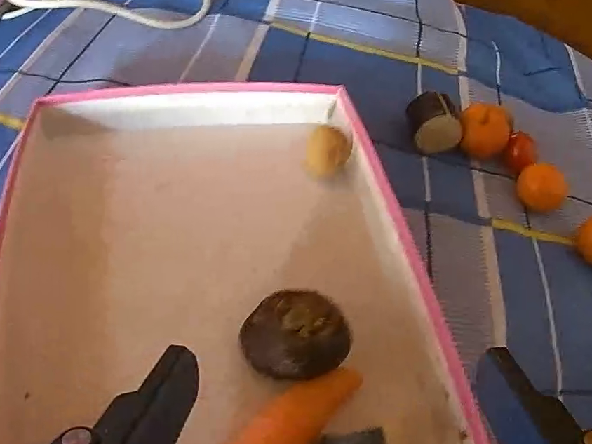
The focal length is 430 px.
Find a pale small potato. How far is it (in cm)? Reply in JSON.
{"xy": [327, 150], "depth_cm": 23.5}
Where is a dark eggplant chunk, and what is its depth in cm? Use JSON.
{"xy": [435, 122], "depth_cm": 26.0}
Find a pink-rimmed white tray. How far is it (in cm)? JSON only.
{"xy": [17, 194], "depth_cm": 16.4}
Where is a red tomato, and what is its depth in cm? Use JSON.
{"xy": [520, 150], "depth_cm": 27.8}
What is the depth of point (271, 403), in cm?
16.6
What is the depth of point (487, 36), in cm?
37.4
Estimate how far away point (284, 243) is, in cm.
21.2
